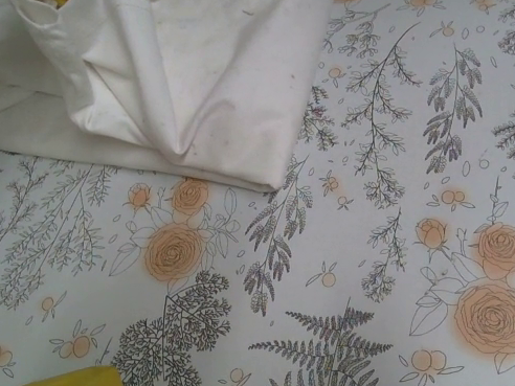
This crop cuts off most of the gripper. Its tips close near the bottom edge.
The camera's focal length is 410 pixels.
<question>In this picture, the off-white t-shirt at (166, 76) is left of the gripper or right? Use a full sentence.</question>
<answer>The lateral correction needed for the off-white t-shirt at (166, 76) is to the left.</answer>
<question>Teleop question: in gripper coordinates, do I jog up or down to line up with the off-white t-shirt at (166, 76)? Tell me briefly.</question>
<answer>The gripper should go up.</answer>
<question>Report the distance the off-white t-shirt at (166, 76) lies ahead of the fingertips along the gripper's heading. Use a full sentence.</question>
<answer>Along the tool axis, the off-white t-shirt at (166, 76) sits beyond the tool tip by 23.0 centimetres.</answer>
